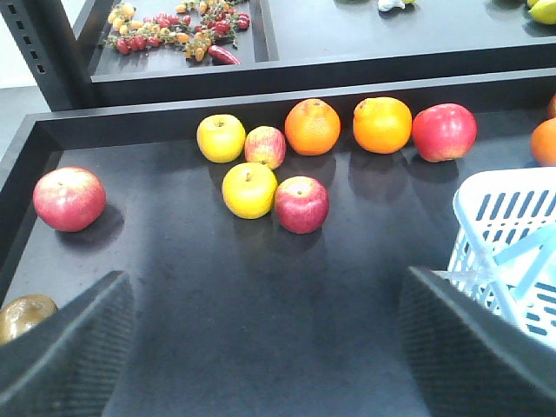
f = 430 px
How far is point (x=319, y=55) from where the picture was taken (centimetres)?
approximately 95.6 centimetres

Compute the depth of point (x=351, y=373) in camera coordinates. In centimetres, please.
approximately 47.5 centimetres

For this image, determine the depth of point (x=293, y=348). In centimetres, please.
approximately 49.7 centimetres

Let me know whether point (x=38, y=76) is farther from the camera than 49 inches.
nope

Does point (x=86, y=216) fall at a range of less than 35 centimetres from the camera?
nope

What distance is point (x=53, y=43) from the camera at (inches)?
approximately 26.8 inches

